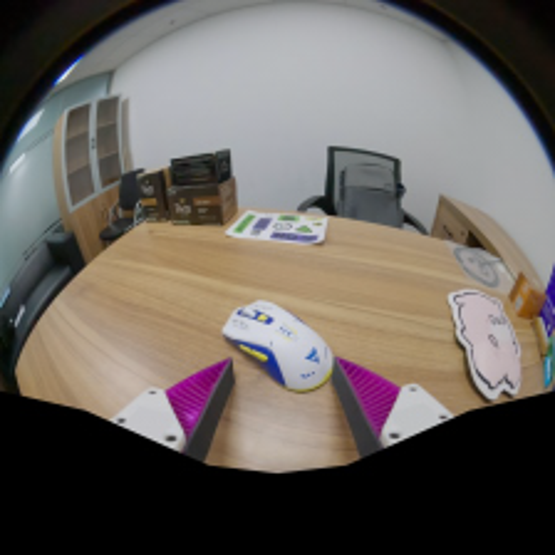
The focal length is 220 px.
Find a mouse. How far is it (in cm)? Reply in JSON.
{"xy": [291, 350], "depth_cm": 18.8}
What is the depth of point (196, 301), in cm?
28.1
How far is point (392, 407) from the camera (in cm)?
7.9
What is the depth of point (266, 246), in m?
0.395
